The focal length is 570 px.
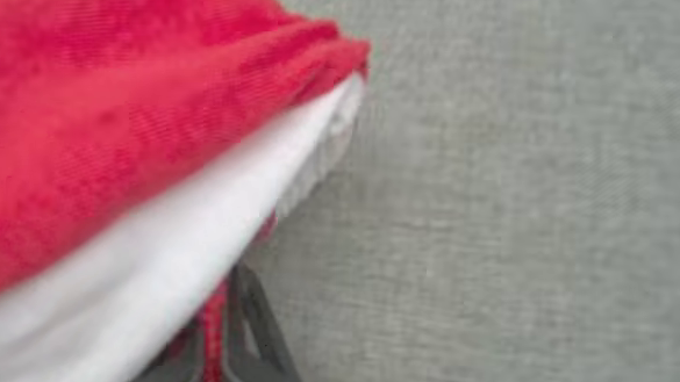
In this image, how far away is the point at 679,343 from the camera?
114 millimetres

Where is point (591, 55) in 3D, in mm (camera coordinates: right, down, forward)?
(56, -31, 150)

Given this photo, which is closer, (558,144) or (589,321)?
(589,321)

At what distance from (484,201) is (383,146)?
0.082 ft

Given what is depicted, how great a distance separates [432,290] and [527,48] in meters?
0.067

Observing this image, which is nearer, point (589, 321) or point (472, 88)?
point (589, 321)

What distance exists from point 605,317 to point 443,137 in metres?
0.049

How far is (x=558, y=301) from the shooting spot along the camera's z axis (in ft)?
0.388

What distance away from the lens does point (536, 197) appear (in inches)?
5.12

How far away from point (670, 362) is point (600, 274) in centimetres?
1.9

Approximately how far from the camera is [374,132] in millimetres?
140

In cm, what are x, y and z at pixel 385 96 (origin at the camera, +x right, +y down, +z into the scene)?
(1.0, -2.2, 14.5)

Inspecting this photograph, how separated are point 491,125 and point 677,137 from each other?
0.119 ft

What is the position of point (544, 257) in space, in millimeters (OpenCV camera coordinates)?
(39, 13, 123)

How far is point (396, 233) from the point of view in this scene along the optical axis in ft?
0.414

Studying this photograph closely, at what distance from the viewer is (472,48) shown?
15.3 centimetres

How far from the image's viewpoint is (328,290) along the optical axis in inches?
4.70

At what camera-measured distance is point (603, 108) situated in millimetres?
141

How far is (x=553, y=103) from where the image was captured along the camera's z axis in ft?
0.468

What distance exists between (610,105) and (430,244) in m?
0.052
